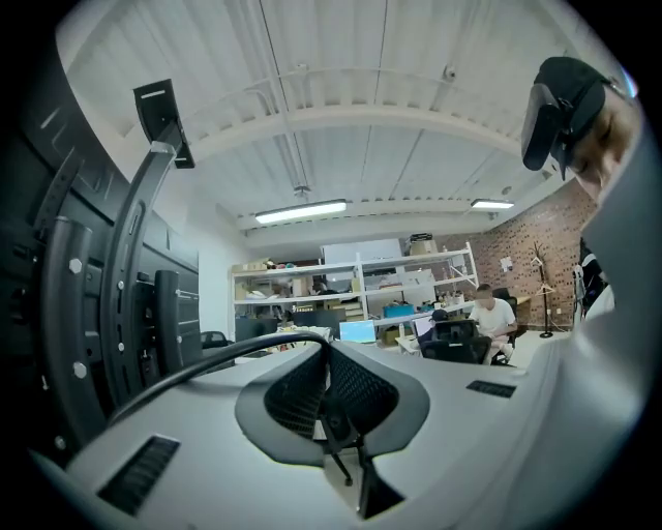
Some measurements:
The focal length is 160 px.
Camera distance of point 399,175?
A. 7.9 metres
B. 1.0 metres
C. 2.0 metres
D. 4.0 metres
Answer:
C
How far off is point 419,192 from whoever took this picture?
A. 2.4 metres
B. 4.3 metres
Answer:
A
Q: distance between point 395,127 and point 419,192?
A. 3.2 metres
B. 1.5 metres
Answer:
B
